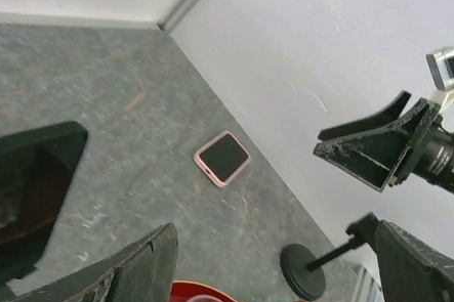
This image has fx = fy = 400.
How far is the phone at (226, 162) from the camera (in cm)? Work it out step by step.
Physical size: about 8.0 cm
Edges: (208, 142), (237, 174)
Size in the image = sqrt((237 - 208)^2 + (174 - 142)^2) = 43 px
Depth = focal length * physical size / size in the image = 400 * 8.0 / 43 = 74.4 cm
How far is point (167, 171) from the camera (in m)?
0.629
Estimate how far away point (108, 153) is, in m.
0.557
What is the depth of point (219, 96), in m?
0.914
